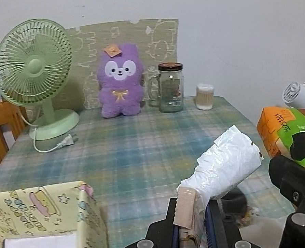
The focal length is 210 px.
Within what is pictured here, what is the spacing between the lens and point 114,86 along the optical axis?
1.955 ft

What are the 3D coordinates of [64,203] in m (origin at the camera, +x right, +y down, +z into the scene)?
(-0.114, 0.094, 0.234)

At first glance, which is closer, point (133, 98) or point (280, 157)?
point (280, 157)

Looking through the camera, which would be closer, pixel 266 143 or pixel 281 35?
pixel 266 143

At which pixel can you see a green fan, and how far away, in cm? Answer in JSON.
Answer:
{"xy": [33, 71], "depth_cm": 42.5}

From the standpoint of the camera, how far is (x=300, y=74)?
0.752m

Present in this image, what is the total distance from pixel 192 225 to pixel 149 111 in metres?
0.572

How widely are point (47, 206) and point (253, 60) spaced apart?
0.784m

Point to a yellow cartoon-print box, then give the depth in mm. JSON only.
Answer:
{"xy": [27, 233], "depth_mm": 241}

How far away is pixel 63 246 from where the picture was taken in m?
0.239

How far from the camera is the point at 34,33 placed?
1.334 ft

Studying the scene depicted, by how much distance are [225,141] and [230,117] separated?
0.496m

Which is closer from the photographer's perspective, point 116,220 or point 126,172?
point 116,220

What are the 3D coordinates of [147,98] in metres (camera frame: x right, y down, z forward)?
(-0.016, -0.085, 0.714)

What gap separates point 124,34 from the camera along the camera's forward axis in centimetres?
62.7

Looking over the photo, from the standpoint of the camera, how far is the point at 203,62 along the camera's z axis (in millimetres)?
699

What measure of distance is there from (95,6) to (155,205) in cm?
59.3

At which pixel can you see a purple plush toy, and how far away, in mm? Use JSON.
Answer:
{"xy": [120, 82], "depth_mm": 594}

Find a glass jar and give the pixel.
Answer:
(171,89)

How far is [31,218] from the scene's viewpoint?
23.4cm

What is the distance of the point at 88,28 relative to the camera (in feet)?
1.970
